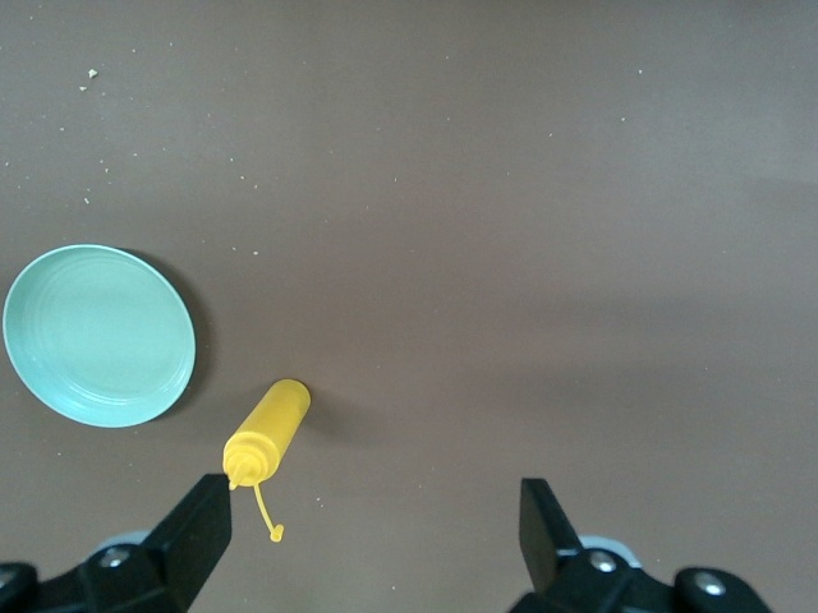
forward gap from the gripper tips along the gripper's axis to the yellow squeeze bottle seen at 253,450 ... 230 millimetres.
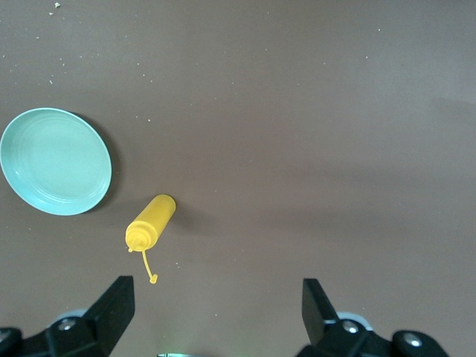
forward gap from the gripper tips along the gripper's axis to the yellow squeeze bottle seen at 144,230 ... 248 millimetres.
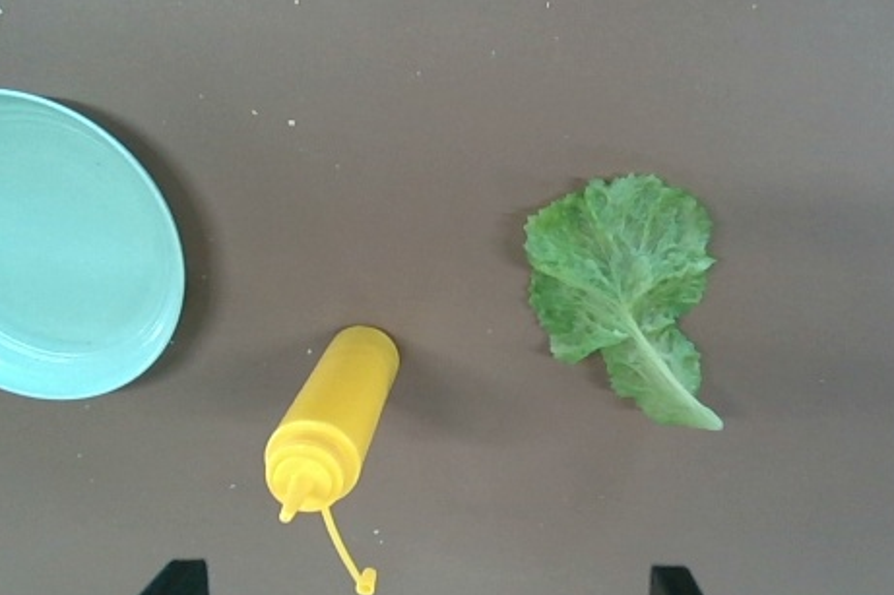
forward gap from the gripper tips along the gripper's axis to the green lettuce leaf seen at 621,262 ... 291 millimetres.
